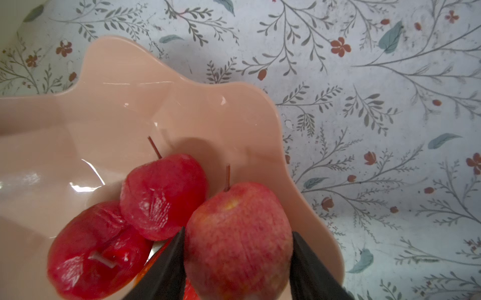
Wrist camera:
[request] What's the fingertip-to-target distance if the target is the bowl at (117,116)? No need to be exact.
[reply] 13 centimeters.
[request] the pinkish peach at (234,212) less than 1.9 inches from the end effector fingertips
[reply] Yes.
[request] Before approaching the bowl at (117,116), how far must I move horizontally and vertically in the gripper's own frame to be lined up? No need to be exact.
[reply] Left 10 centimeters, up 5 centimeters.
